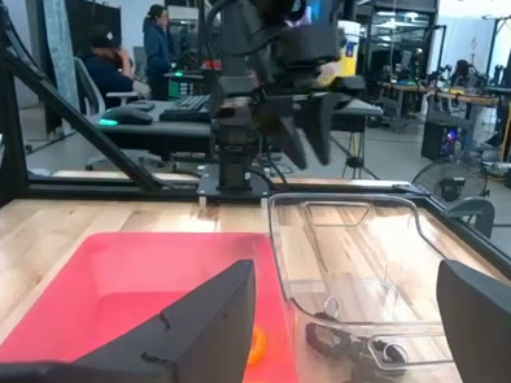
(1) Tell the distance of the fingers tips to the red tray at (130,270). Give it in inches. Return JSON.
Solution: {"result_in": 15.5}
